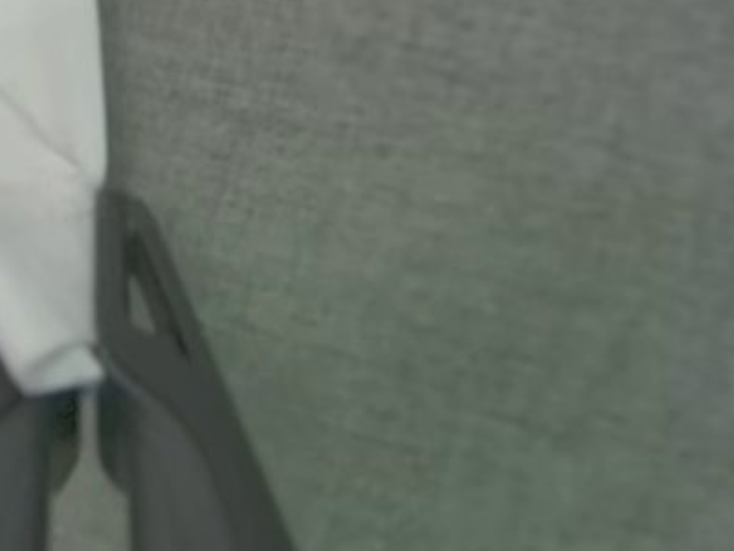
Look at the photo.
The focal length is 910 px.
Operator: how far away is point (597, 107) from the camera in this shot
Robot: Approximately 12.2 cm.
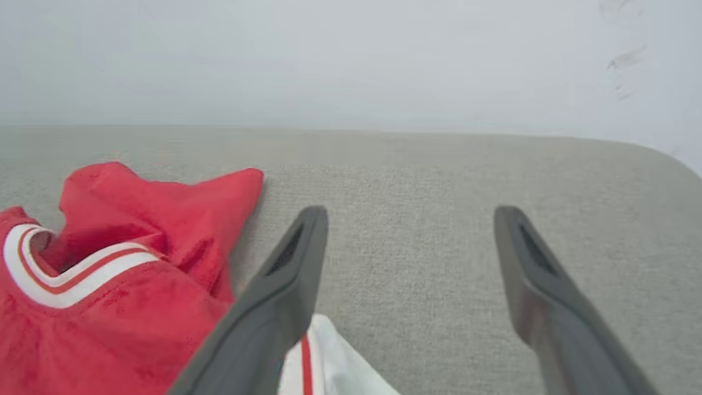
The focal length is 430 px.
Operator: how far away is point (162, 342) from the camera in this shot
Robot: Approximately 21.0 cm.
